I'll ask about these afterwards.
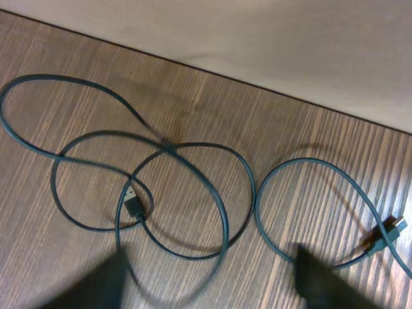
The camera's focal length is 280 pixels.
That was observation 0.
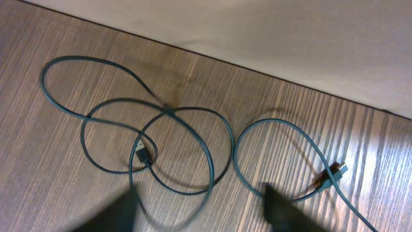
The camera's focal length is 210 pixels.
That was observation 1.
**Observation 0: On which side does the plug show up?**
Left.

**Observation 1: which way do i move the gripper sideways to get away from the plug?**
Right.

